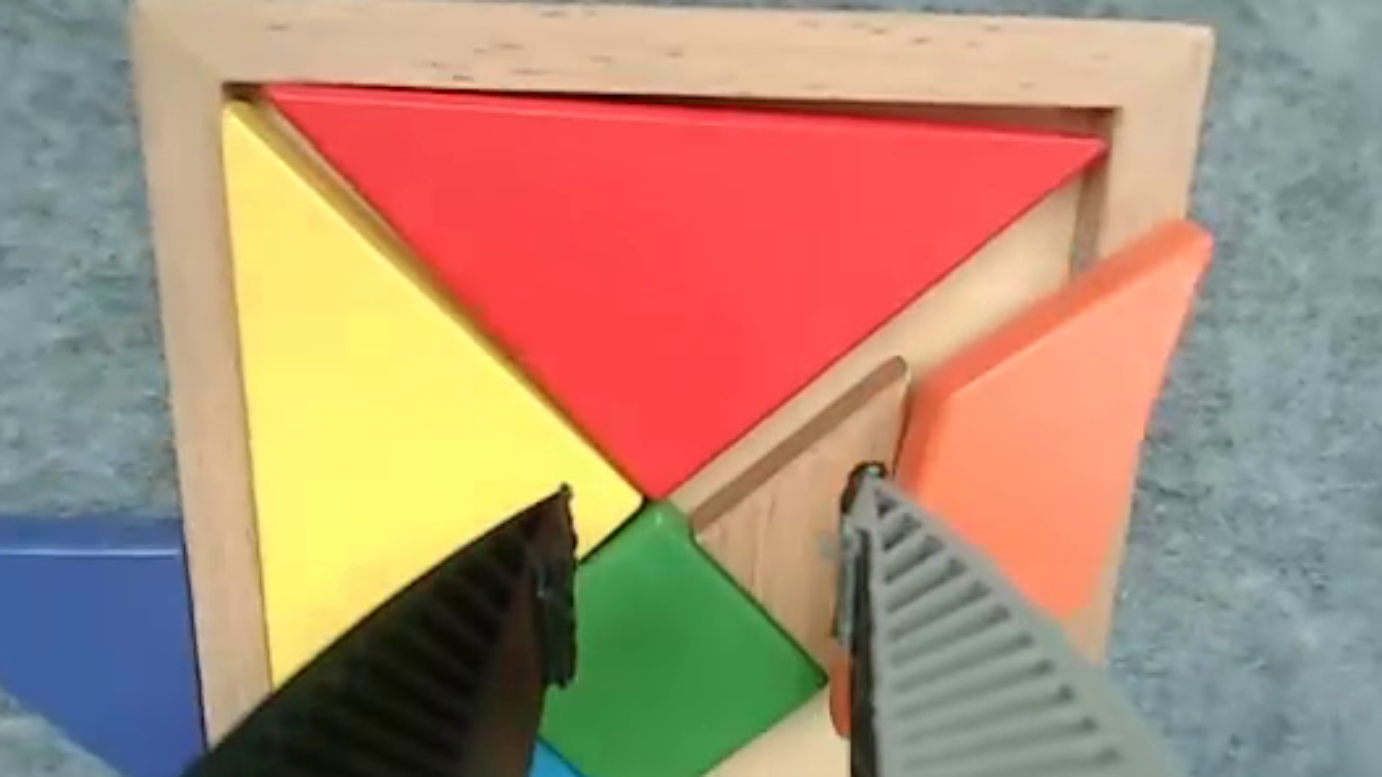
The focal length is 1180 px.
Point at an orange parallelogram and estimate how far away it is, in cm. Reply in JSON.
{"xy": [1048, 422], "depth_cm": 14.4}
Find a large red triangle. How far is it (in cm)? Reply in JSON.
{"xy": [668, 252], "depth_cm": 13.8}
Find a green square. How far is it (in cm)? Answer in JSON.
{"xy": [684, 671], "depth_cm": 15.6}
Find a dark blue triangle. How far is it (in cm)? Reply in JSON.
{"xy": [40, 616], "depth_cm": 15.4}
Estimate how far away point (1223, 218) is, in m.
0.147
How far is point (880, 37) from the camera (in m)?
0.132
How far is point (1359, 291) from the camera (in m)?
0.150
